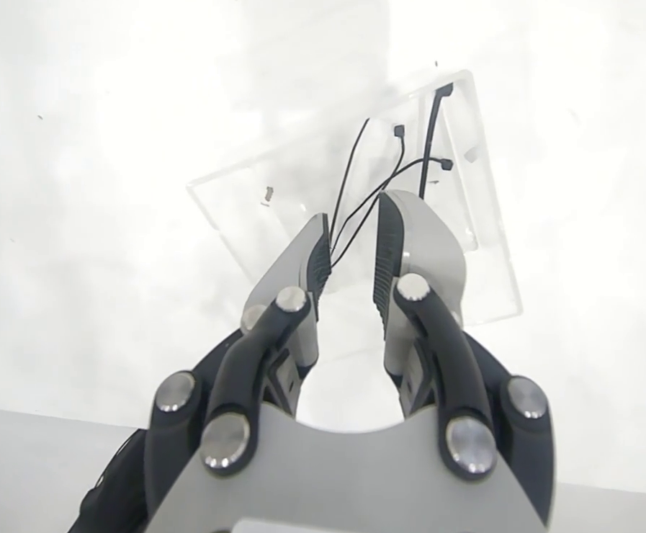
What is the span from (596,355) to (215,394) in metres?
0.213

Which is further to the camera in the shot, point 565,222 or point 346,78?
point 565,222

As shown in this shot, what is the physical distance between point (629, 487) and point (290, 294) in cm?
34.1

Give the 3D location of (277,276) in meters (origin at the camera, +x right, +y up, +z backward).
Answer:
(-0.013, -0.002, -0.101)

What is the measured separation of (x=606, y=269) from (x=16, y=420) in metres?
2.107

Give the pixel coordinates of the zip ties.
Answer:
[433,119]

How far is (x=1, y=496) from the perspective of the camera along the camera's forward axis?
2060 millimetres

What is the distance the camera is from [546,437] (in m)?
0.066

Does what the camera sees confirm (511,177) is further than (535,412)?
Yes

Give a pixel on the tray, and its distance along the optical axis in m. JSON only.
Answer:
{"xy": [489, 248], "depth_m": 0.150}

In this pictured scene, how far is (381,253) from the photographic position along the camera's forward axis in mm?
106

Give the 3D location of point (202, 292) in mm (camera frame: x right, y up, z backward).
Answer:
(-65, -12, -189)

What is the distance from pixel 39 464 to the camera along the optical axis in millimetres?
1801

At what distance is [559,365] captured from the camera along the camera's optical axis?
0.628ft

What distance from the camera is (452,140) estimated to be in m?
0.121

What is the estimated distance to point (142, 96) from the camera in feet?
0.417

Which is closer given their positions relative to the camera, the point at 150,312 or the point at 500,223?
the point at 500,223

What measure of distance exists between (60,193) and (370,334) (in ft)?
0.564

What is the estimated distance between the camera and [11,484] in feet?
6.445
